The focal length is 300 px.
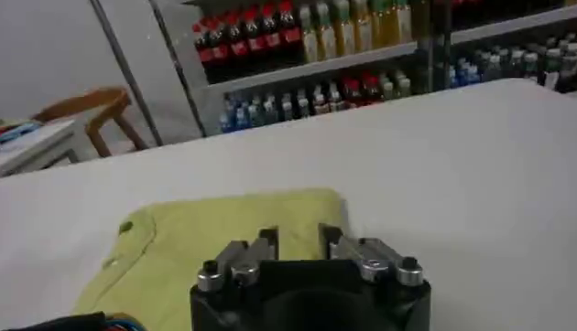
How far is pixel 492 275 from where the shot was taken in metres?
0.227

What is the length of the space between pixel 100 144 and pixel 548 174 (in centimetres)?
150.9

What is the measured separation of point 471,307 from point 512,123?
305 mm

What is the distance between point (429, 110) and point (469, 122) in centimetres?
7.7

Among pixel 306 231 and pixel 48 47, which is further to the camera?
pixel 48 47

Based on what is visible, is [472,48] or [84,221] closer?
[84,221]

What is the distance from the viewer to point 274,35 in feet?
3.900

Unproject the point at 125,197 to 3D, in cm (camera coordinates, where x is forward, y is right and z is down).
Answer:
(47.4, -25.5, 4.9)

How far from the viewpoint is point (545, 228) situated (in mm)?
252

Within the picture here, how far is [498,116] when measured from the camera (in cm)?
42.7

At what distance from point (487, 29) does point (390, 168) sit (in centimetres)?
107.6

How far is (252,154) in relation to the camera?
0.503 meters

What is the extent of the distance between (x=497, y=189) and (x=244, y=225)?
0.880 feet

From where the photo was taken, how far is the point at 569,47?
3.815 feet

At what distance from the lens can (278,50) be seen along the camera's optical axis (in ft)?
4.055

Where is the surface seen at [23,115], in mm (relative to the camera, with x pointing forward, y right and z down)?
(2105, -1829, -343)

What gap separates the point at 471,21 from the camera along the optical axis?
3.729 ft

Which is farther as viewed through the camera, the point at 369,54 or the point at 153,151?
the point at 369,54

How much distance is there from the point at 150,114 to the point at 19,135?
1044 mm

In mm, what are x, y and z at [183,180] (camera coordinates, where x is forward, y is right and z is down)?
(478, -165, 24)

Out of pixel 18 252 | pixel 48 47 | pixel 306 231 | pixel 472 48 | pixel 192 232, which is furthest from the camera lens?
pixel 48 47

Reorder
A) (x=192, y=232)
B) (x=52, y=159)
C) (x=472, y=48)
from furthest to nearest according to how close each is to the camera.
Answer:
(x=472, y=48) → (x=52, y=159) → (x=192, y=232)

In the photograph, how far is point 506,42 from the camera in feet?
4.268
